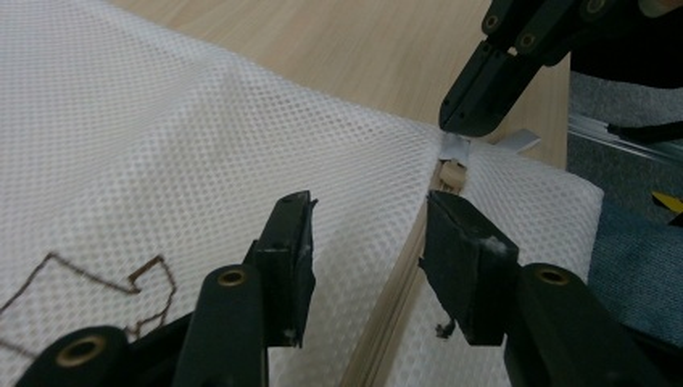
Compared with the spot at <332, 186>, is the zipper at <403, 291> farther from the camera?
No
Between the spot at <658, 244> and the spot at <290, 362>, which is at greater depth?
The spot at <658, 244>
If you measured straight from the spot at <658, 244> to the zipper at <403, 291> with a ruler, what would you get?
174 mm
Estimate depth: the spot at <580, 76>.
1283 mm
